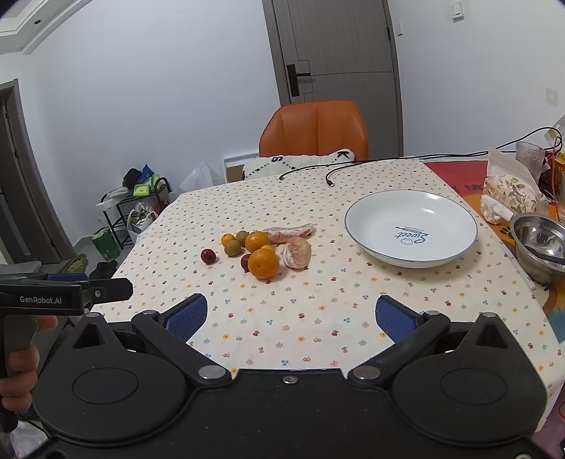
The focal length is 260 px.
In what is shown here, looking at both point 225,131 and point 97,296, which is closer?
point 97,296

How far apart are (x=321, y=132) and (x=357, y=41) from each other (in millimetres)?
1029

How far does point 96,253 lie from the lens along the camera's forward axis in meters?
2.079

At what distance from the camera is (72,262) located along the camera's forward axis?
6.604 feet

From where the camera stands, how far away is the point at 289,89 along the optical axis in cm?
163.0

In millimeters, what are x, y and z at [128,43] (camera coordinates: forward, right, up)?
(1339, -1254, 1458)

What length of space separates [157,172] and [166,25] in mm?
1203

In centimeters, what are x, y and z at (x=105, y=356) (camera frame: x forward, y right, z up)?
(5.2, -5.0, -3.3)

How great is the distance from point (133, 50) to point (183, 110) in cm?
71.0

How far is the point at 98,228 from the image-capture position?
2157 millimetres

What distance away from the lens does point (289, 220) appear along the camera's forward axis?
0.493 m

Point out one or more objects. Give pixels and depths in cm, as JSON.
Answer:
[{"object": "round white ceramic plate", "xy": [411, 231], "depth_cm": 39.0}]

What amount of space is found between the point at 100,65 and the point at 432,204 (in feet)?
7.990

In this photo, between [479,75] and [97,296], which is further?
[479,75]

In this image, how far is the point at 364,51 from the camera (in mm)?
1474

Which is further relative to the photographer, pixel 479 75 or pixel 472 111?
pixel 472 111

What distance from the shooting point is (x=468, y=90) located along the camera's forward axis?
2.825 ft

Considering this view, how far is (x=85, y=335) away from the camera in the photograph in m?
0.064
